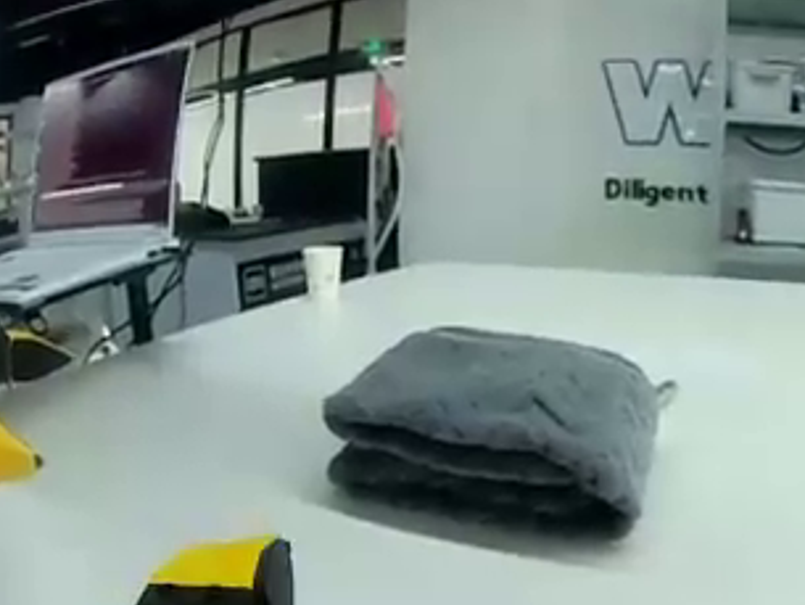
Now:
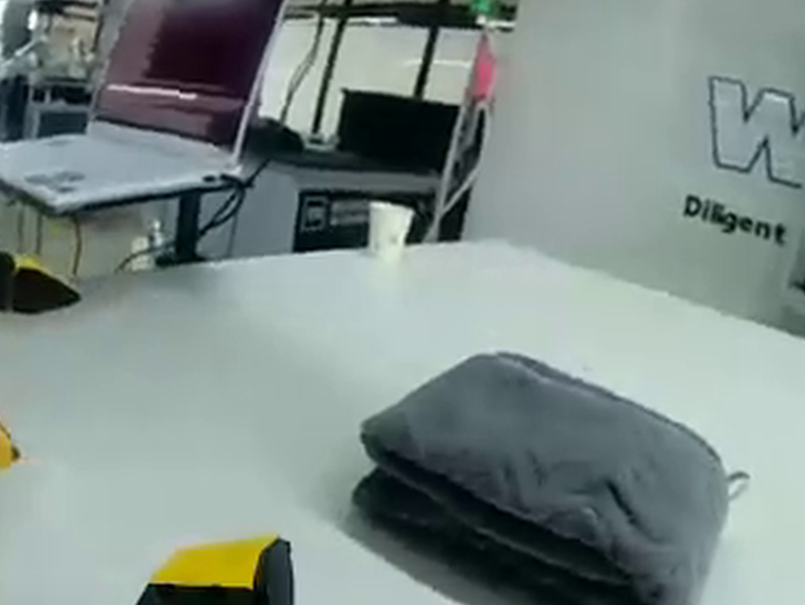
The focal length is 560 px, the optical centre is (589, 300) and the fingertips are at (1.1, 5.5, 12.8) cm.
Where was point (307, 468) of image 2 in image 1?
[290, 469]
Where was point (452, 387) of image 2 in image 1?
[392, 361]
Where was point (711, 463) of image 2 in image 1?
[631, 372]
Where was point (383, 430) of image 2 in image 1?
[338, 406]
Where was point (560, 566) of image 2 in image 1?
[510, 480]
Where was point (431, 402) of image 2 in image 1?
[376, 376]
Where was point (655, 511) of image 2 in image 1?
[579, 410]
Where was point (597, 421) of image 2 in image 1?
[518, 355]
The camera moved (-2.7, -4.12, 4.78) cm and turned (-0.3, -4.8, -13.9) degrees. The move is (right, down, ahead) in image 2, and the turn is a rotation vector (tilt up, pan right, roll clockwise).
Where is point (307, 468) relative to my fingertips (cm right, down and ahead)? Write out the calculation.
Same point in image 1: (290, 469)
Lens distortion: too large to triangulate
Depth by eye ≈ 30.5 cm
Right of the camera ≈ -17.5 cm
Down from the camera ≈ 10.5 cm
Offset = (right, down, depth) - fingertips = (-17.5, 10.5, 30.5) - (1.1, 5.5, 12.8) = (-18.6, 5.0, 17.7) cm
Between the fingers? no
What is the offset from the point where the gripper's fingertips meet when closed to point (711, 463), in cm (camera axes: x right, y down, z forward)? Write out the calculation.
Same point in image 1: (631, 372)
Lens distortion: too large to triangulate
Depth by eye ≈ 31.1 cm
Right of the camera ≈ 7.1 cm
Down from the camera ≈ 9.5 cm
Offset = (right, down, depth) - fingertips = (7.1, 9.5, 31.1) - (1.1, 5.5, 12.8) = (6.0, 4.0, 18.3) cm
Between the fingers? no
